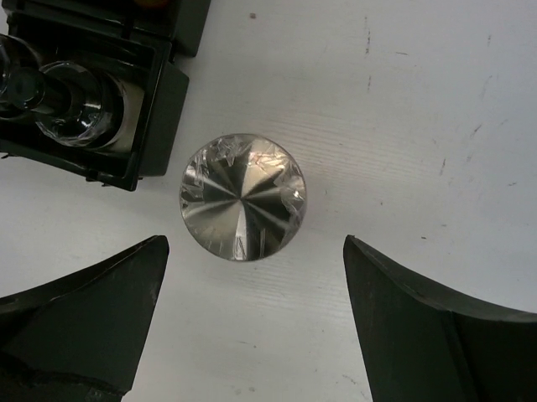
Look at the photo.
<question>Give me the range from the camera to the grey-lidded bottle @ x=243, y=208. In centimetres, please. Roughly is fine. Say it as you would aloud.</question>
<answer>Seventeen centimetres</answer>
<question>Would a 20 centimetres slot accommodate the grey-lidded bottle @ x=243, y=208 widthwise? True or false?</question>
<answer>True</answer>
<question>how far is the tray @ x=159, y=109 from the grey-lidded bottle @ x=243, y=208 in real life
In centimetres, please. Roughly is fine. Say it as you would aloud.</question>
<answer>Fifteen centimetres</answer>
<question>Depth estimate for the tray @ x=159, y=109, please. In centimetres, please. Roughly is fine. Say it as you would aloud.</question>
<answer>Twenty-seven centimetres</answer>
